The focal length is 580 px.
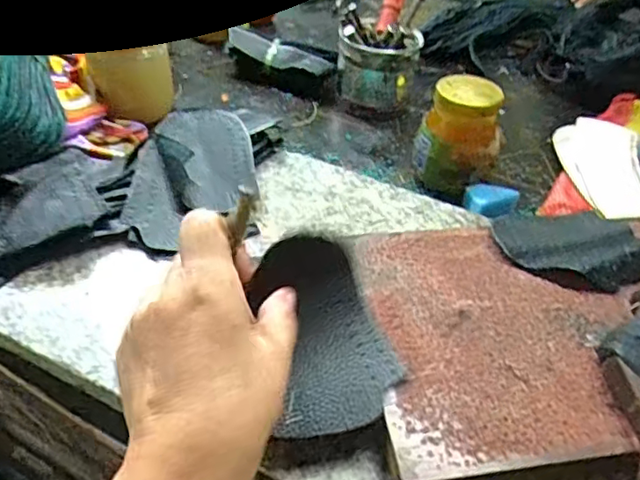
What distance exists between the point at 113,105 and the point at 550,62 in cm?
53.6

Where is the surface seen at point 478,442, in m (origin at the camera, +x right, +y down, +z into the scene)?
(0.080, 0.102, 0.295)

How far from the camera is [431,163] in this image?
1.662 feet

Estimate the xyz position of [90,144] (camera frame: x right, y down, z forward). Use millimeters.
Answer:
(-204, -85, 518)

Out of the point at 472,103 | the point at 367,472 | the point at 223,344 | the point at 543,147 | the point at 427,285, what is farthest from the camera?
the point at 543,147

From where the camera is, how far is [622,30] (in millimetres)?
733

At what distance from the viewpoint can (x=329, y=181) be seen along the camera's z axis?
495 mm

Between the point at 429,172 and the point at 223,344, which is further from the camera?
the point at 429,172

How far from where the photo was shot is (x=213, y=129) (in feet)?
1.624

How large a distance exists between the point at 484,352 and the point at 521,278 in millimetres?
73

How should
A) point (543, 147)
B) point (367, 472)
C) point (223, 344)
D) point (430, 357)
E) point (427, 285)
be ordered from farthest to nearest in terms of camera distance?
1. point (543, 147)
2. point (427, 285)
3. point (430, 357)
4. point (367, 472)
5. point (223, 344)

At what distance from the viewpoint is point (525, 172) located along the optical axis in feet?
1.870

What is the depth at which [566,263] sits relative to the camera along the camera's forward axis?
0.389 metres

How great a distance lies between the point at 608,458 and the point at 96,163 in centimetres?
43.8

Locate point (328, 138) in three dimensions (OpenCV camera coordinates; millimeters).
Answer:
(8, -103, 591)

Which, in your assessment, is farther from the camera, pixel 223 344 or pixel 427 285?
pixel 427 285

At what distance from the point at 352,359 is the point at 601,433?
0.136m

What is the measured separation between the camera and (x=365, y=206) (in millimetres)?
473

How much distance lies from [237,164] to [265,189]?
1.19 inches

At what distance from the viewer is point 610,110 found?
2.136 ft

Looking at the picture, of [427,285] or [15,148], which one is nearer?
[427,285]

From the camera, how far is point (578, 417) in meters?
0.311

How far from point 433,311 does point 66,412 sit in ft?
0.744
